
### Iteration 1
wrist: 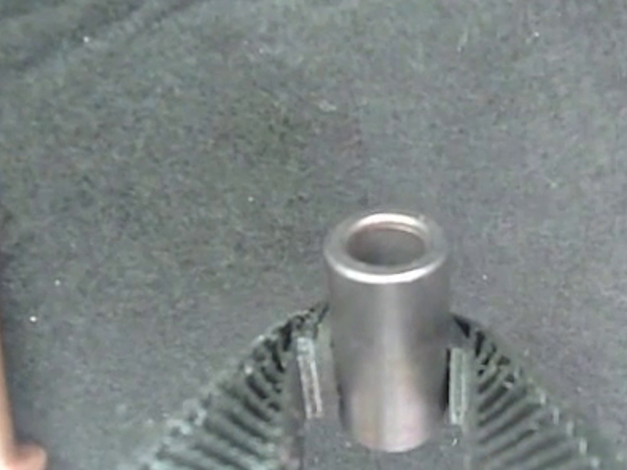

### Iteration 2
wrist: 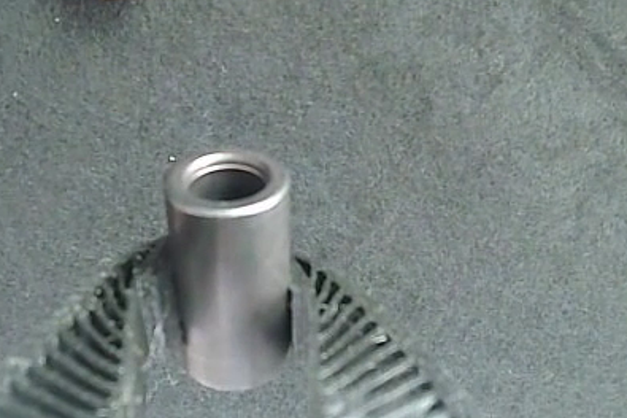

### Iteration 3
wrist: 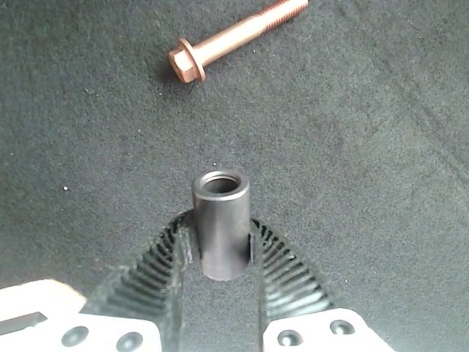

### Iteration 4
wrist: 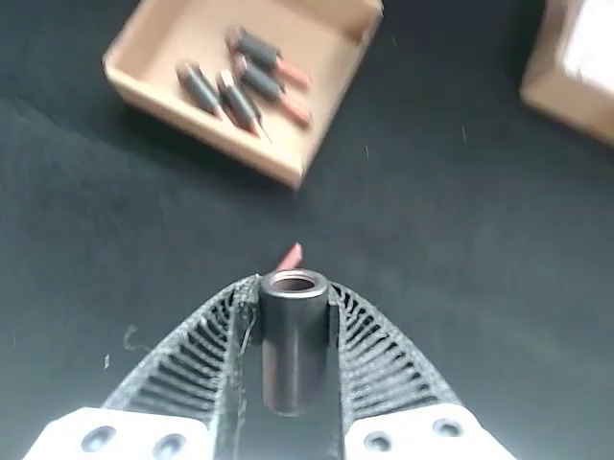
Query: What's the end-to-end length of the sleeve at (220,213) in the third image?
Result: 4.0 cm.
